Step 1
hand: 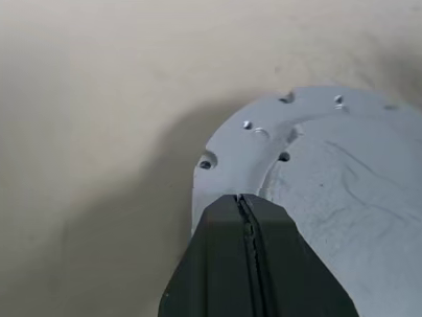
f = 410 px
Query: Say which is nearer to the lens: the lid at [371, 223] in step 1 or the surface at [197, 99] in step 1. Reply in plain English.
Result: The lid at [371, 223] in step 1.
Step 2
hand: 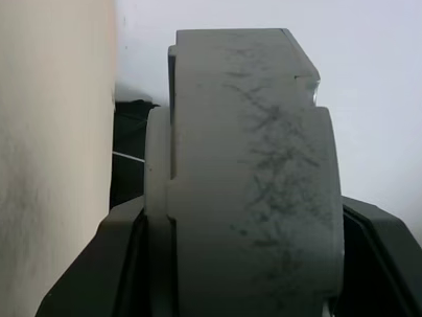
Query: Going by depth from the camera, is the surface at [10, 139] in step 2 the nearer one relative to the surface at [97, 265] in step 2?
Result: no
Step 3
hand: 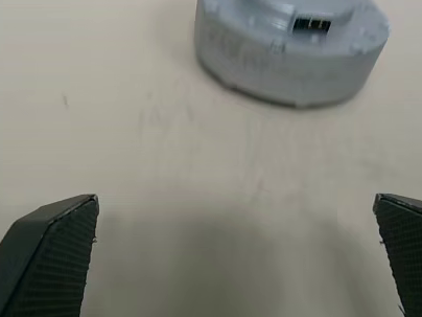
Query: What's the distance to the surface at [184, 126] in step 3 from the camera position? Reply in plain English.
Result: Roughly 5.9 inches from the viewpoint.
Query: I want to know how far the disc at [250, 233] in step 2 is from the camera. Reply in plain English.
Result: I'd estimate 2.7 inches.
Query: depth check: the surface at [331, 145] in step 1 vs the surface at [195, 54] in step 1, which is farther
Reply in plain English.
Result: It's the surface at [195, 54] in step 1.
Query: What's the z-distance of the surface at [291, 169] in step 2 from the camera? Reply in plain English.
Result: 2.9 inches, roughly.
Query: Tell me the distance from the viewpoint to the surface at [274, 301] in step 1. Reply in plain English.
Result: Around 2.4 inches.
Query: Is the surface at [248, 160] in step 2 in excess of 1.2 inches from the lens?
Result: yes
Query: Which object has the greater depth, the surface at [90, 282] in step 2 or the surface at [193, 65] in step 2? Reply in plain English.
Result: Looks like the surface at [193, 65] in step 2.
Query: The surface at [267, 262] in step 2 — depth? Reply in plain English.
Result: About 2.7 inches.
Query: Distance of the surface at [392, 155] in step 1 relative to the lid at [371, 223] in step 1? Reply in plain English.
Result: Close to 0.9 inches.
